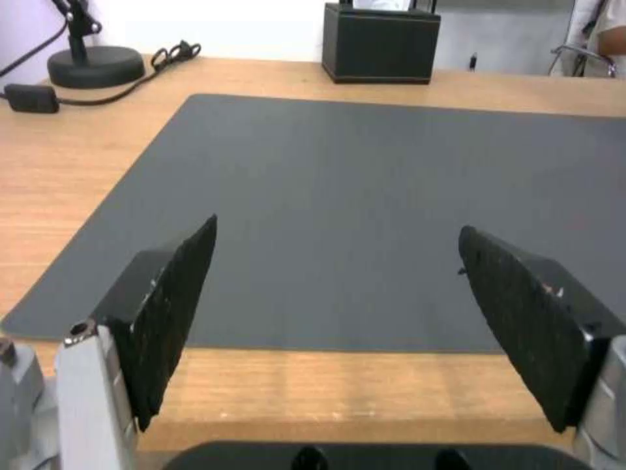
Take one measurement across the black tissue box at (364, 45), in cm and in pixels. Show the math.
True span: about 21.8 cm
Opposite edges: (323, 42), (434, 50)
Span in the image = sqrt((434 - 323)^2 + (50 - 42)^2) = 111 px
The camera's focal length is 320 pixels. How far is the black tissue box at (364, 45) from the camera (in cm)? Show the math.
Depth = focal length * true span / span in the image = 320 * 21.8 / 111 = 62.8 cm
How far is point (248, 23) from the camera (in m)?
0.699
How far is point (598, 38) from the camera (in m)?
1.669
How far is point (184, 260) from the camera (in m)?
0.101
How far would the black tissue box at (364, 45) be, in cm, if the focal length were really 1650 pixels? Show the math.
Depth = focal length * true span / span in the image = 1650 * 21.8 / 111 = 324.1 cm
